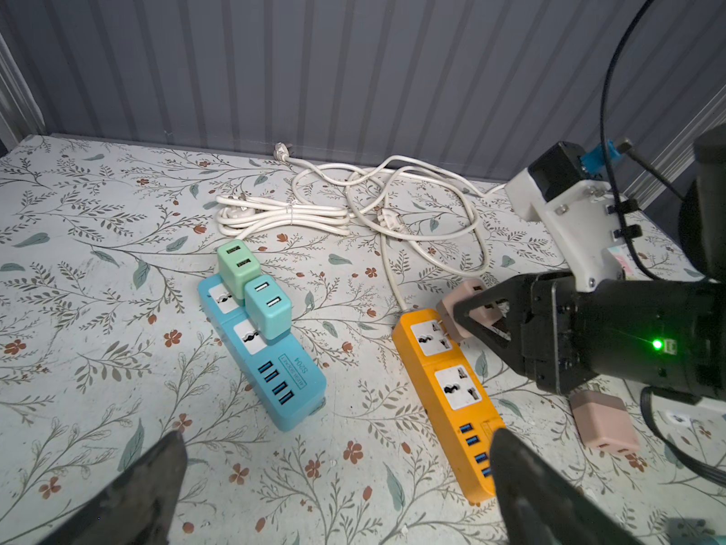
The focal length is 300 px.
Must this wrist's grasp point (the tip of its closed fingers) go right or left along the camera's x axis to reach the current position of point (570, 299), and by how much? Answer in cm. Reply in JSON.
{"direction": "right", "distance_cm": 13.9}

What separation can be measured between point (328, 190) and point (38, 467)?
430 millimetres

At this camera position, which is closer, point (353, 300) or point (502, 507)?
point (502, 507)

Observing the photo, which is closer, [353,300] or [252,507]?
[252,507]

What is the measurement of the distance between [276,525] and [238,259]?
0.644ft

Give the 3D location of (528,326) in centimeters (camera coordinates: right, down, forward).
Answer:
(10.9, 3.4, 21.6)

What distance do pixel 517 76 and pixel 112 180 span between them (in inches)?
25.72

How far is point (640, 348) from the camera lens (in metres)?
0.181

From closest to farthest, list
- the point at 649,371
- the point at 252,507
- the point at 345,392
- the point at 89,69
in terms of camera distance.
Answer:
the point at 649,371
the point at 252,507
the point at 345,392
the point at 89,69

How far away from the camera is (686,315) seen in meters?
0.169

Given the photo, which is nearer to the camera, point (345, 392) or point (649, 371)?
point (649, 371)

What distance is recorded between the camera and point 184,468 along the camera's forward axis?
9.1 centimetres

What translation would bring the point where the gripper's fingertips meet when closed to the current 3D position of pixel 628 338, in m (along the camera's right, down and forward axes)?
(0.157, -0.016, 0.091)

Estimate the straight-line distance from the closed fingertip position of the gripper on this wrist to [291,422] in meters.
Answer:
0.176

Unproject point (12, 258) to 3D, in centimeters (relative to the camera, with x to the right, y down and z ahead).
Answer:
(-37.6, -1.4, 29.6)

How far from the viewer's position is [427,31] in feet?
1.540

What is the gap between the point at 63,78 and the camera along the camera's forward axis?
426 mm

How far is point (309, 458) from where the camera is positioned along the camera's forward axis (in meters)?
0.251

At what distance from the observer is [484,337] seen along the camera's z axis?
0.262 meters

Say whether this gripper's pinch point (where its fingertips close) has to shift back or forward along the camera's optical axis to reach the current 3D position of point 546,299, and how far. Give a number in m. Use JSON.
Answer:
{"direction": "forward", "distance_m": 0.109}

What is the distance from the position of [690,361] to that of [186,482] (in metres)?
0.319

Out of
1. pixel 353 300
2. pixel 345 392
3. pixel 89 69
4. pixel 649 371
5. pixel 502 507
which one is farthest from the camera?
pixel 89 69

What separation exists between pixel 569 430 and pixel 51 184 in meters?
0.672

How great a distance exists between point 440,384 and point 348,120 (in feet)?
1.452

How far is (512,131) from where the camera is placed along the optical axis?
0.608m

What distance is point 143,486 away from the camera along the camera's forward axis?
0.070 m

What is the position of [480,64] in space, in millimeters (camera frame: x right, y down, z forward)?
(189, -316, 516)
